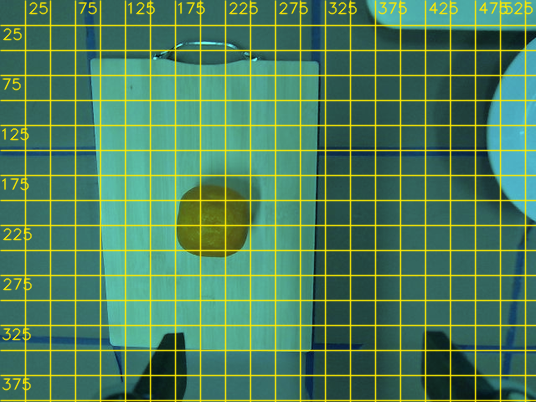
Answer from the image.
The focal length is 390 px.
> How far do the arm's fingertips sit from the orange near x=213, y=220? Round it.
20 centimetres.
